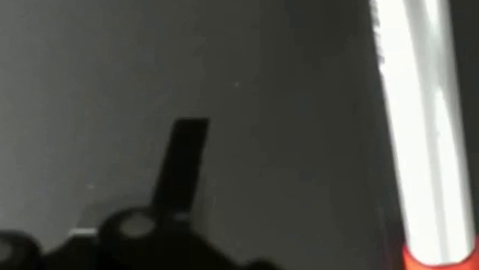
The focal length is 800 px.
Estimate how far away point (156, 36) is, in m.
0.18
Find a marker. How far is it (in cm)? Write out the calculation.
Position in the image: (421, 97)
Edges: (385, 110), (459, 100)
Span in the image = sqrt((459 - 385)**2 + (110 - 100)**2) = 75 px
Actual span ~ 1.7 cm
Distance from the camera = focal length * actual span / span in the image = 800 * 1.7 / 75 = 18.1 cm
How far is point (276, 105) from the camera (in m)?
0.19
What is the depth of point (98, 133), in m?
0.19
